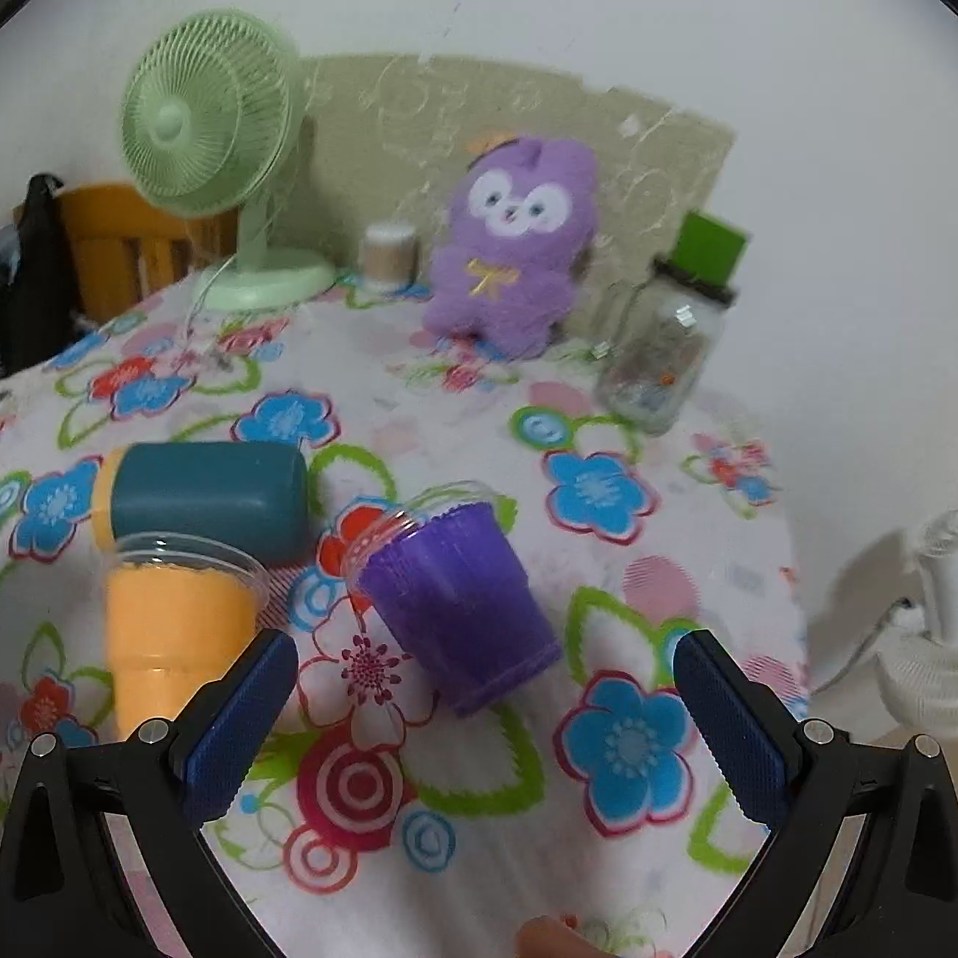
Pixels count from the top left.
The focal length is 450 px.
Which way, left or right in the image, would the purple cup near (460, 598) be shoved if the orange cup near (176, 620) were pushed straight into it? right
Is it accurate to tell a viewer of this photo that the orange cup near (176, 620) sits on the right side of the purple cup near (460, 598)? no
